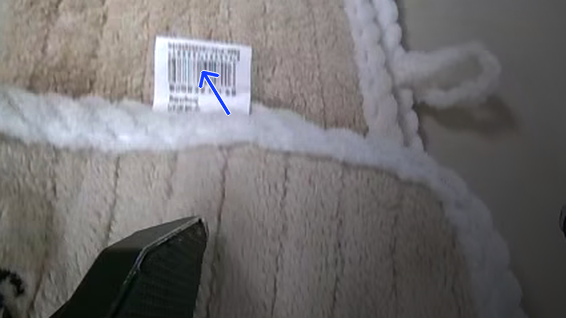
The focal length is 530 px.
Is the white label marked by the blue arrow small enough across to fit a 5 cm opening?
yes
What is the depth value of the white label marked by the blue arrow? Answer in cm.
12.9
